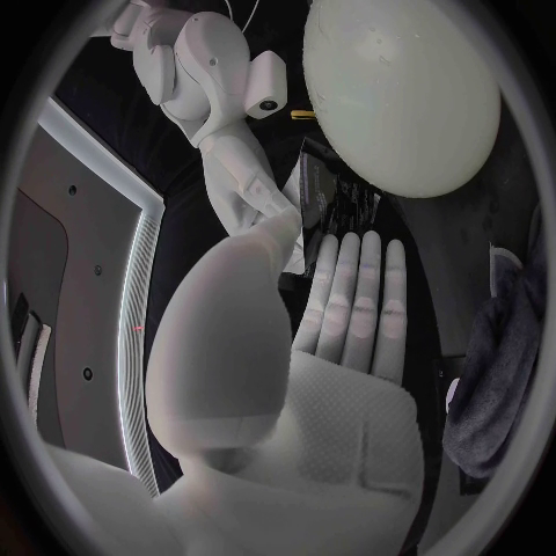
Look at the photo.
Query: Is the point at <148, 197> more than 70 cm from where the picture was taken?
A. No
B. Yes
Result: B
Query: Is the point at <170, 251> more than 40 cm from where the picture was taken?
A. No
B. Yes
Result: B
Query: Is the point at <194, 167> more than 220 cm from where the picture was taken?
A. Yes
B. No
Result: B
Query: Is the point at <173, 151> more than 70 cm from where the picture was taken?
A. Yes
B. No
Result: A
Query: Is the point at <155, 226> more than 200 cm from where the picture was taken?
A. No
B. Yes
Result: A
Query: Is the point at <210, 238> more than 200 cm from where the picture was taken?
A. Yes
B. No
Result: B
